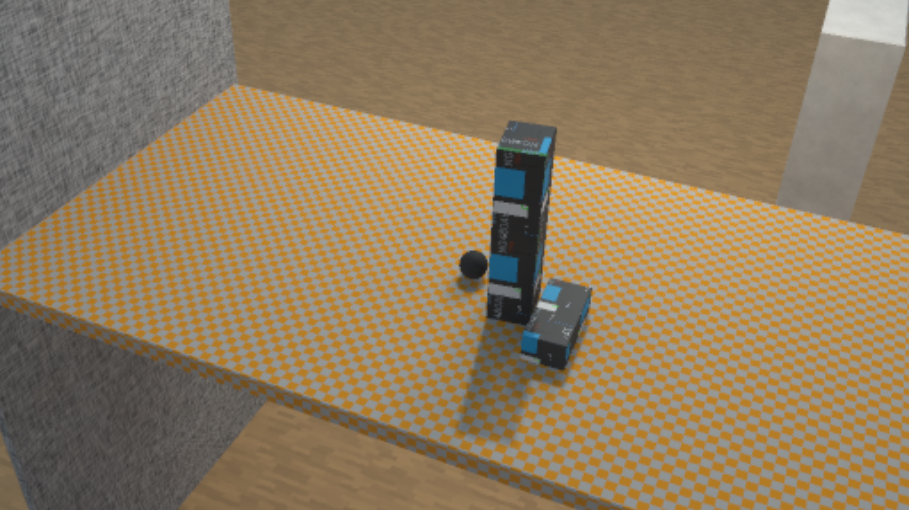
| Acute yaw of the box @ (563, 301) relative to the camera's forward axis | 20° |
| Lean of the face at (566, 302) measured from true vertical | 90° |
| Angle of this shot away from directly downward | 54° |
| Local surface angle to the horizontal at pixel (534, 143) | 0° |
